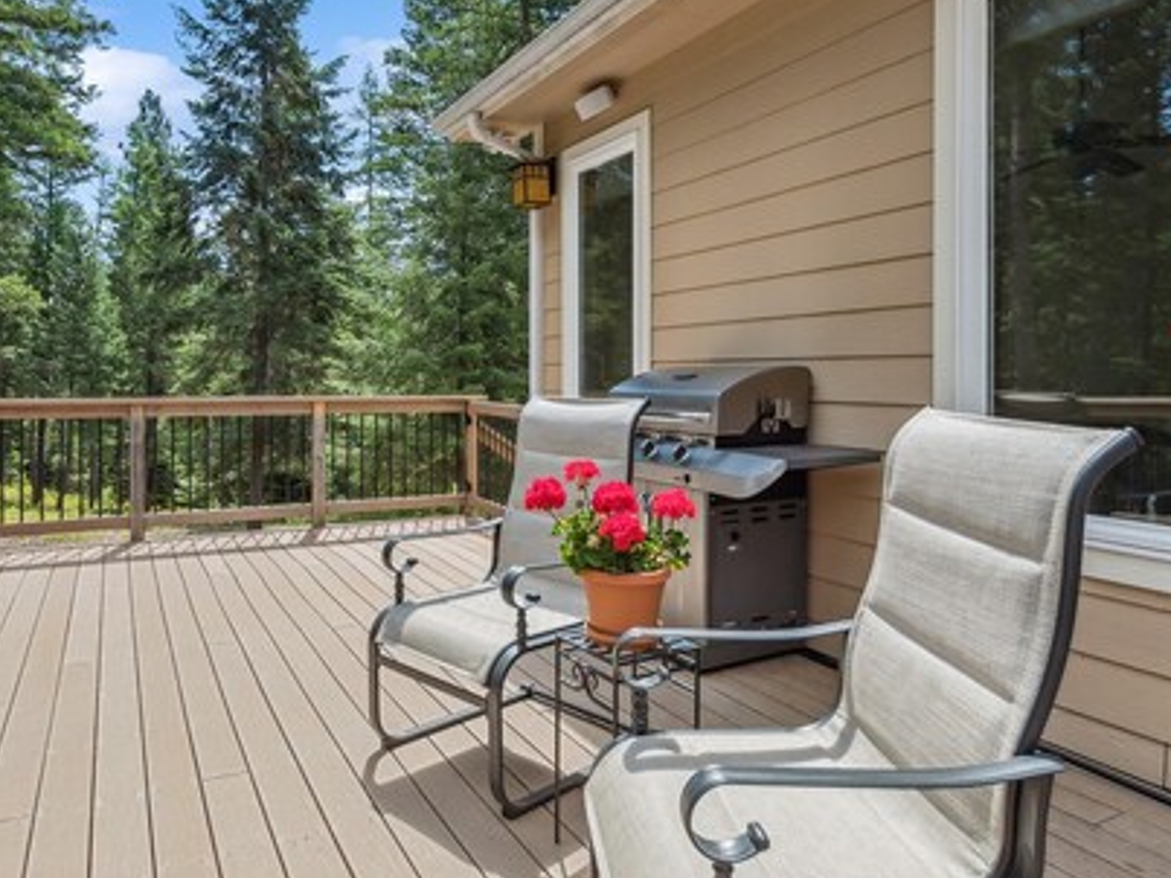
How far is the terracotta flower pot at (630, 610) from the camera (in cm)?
235.0
